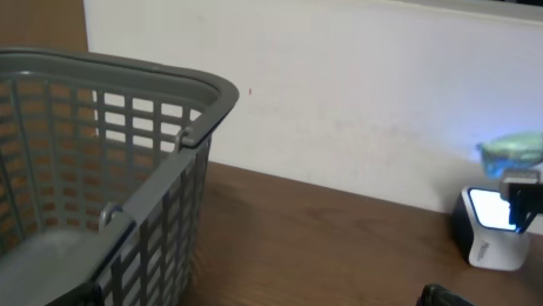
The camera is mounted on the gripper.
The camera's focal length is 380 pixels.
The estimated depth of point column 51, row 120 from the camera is 458 mm.
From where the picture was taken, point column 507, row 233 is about 583 mm away.
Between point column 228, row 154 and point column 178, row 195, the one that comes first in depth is point column 178, row 195.
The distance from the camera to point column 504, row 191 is 485 mm.
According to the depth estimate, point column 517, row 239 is 581 mm from the camera.
